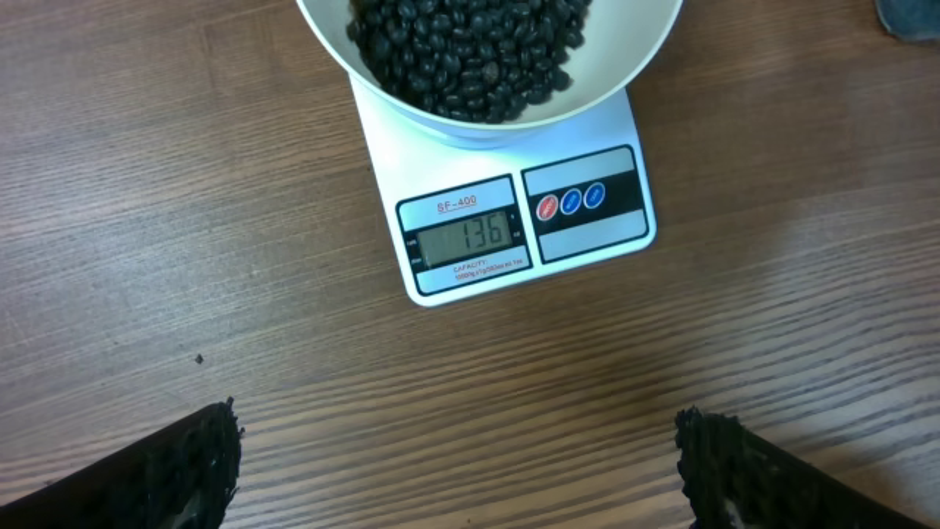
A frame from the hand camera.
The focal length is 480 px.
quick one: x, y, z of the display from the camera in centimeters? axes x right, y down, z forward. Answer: (-0.9, -1.3, 27.0)
